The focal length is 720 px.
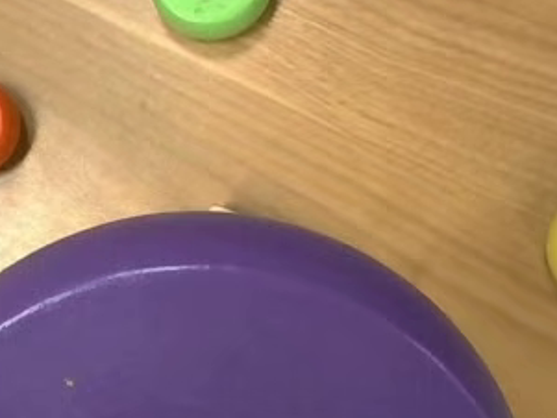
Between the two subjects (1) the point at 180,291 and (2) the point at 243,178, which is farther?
(2) the point at 243,178

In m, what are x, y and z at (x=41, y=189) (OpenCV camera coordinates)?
(-0.107, -0.009, 0.316)

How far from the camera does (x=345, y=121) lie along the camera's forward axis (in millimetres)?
317

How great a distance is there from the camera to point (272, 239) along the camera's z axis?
0.079 m

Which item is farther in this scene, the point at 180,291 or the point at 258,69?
the point at 258,69

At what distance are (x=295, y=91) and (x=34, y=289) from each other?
25.4cm

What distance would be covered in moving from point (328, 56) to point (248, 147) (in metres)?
0.052

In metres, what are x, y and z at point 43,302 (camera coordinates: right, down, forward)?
(-0.024, 0.010, 0.071)

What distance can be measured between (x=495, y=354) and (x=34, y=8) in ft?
0.832

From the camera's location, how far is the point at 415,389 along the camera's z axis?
0.252 ft

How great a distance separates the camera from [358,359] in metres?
0.076

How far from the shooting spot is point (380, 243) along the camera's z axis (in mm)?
313

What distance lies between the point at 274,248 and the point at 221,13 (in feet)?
0.788

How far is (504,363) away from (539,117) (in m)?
0.104

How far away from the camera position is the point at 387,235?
31.3 cm

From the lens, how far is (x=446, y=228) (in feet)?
1.028

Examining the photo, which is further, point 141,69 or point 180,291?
point 141,69

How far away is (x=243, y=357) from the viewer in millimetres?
74

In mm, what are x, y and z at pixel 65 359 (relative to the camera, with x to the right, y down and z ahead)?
(-22, 16, 71)

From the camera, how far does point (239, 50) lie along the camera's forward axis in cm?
31.9
